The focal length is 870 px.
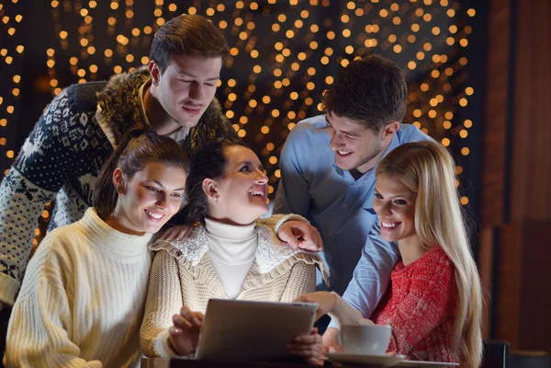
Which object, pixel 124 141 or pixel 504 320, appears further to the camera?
pixel 504 320

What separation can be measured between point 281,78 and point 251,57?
0.18 meters

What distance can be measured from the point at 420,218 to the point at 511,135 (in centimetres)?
225

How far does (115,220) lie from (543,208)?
101 inches

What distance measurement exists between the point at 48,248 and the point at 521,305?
2533 millimetres

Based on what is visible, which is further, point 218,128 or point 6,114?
point 6,114

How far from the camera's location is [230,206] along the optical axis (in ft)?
7.42

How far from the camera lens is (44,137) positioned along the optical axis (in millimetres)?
2309

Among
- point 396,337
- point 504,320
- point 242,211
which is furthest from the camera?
point 504,320

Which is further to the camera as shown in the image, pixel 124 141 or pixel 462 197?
pixel 462 197

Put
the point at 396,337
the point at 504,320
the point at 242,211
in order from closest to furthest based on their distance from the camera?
the point at 396,337 < the point at 242,211 < the point at 504,320

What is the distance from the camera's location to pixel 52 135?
2303 mm

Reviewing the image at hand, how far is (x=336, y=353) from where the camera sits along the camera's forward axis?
1560 mm

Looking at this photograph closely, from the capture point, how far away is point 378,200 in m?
2.12

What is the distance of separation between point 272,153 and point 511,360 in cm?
172

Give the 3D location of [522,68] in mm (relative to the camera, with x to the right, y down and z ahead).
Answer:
(1181, -552, 4145)

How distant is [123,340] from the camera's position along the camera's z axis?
6.80ft

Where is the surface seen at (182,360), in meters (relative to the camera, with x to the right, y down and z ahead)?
(-0.16, 0.30, 1.46)

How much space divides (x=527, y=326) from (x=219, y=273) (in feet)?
7.00

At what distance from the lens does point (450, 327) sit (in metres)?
2.00

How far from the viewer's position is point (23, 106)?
4090 mm

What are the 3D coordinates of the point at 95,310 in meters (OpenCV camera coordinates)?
(-0.42, 0.30, 2.03)

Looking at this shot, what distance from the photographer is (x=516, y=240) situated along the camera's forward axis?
3.99 m
